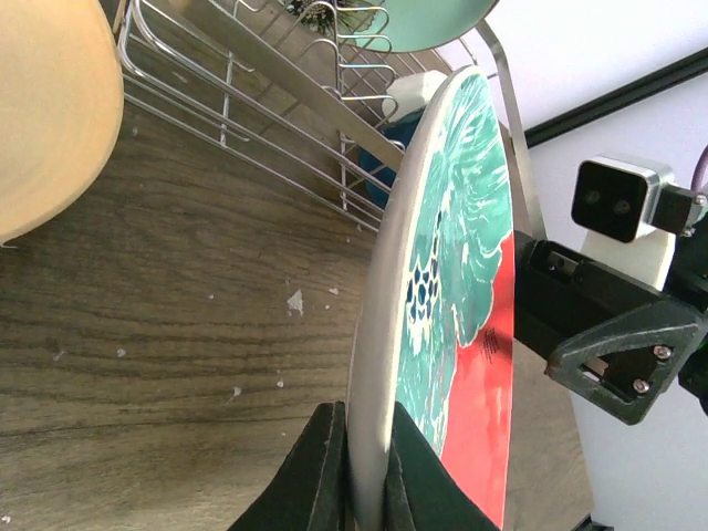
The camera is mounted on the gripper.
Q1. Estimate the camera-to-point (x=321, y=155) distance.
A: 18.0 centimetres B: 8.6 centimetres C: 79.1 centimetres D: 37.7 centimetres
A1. D

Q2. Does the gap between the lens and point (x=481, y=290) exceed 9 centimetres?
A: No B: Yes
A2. B

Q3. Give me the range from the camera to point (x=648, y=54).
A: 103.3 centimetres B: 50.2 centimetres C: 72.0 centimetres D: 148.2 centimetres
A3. C

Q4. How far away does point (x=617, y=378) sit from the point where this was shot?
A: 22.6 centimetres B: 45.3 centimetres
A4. A

